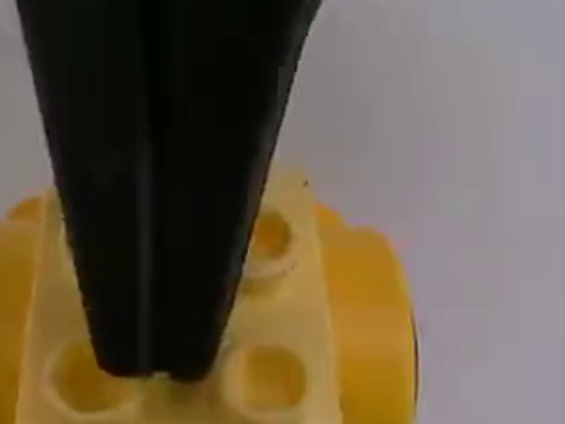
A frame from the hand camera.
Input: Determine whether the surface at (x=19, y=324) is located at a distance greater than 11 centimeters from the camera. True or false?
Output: False
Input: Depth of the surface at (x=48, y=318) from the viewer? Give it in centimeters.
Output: That's 7.4 centimeters.
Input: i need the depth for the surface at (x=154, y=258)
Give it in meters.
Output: I'd say 0.062 meters.
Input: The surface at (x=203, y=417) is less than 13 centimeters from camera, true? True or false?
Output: True
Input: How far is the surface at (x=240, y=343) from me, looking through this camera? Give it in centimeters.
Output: It's 7.4 centimeters away.
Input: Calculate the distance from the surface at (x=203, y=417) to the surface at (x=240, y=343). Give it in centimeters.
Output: Best guess: 0.8 centimeters.
